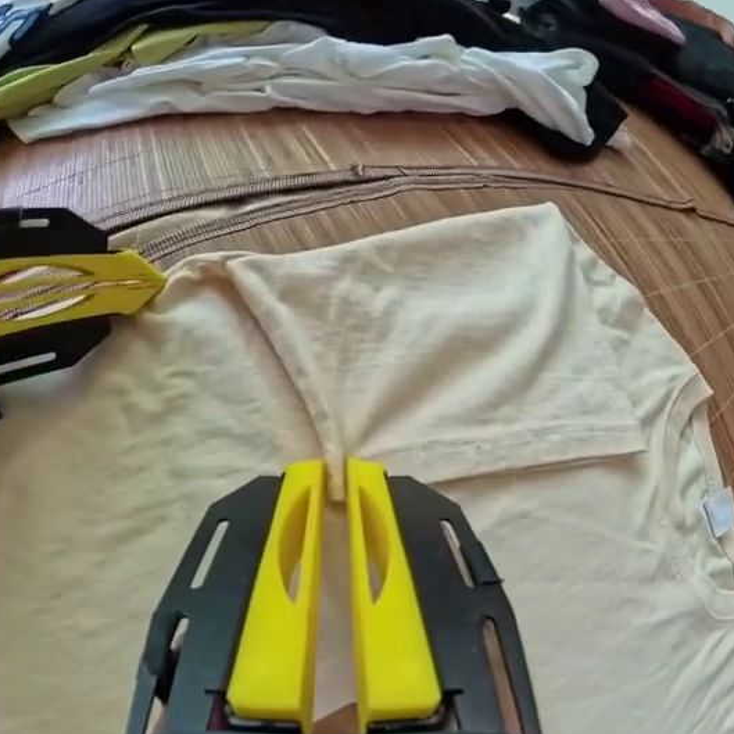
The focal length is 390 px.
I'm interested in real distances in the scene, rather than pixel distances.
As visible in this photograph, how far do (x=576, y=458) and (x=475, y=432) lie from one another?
81 millimetres

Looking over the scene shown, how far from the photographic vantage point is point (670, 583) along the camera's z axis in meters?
0.218

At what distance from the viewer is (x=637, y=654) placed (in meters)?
0.186

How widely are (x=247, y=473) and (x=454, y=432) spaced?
11.9 centimetres

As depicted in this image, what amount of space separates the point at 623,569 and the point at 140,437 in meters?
0.321

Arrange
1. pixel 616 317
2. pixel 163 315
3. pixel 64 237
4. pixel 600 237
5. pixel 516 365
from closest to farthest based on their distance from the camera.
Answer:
1. pixel 64 237
2. pixel 163 315
3. pixel 516 365
4. pixel 616 317
5. pixel 600 237

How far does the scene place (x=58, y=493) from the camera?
156 mm

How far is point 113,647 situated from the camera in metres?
0.127

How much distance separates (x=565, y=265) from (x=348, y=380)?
220 mm

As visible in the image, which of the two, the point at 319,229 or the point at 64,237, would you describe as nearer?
the point at 64,237

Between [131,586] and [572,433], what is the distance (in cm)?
28.3

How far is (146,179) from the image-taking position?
28.1 centimetres

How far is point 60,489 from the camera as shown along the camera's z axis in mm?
157

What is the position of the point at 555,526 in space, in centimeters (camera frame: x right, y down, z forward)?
(12.2, 9.3, 21.6)

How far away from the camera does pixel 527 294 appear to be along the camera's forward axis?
0.930 feet

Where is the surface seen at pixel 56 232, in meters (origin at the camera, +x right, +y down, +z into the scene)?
(-0.155, -0.082, 0.162)

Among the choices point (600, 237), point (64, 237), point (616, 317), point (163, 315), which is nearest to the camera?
point (64, 237)

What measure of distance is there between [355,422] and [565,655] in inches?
7.73

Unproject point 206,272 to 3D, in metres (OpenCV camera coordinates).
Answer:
(-0.097, -0.063, 0.233)

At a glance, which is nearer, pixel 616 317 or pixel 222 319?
pixel 222 319

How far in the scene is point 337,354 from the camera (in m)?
0.224

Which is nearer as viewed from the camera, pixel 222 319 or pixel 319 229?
pixel 222 319

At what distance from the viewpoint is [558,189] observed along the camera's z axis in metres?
0.404
